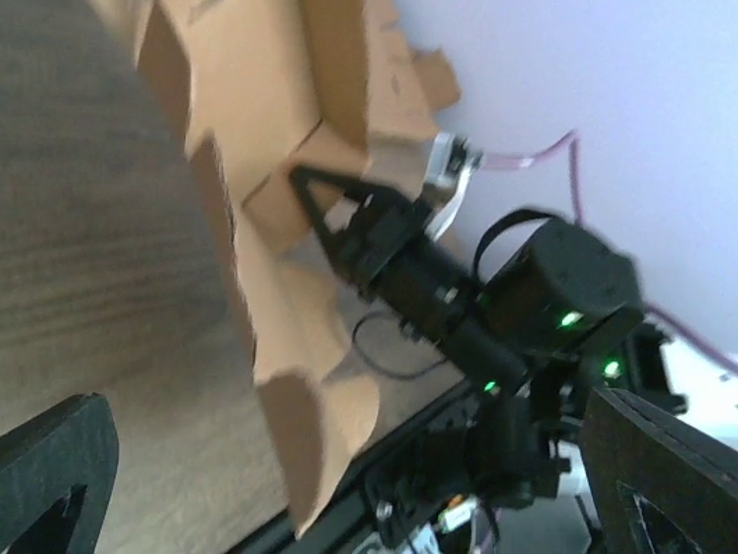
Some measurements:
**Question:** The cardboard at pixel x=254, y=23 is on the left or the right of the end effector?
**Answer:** Left

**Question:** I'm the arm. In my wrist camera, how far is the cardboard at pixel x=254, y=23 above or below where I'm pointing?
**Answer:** Up: 1.9 inches

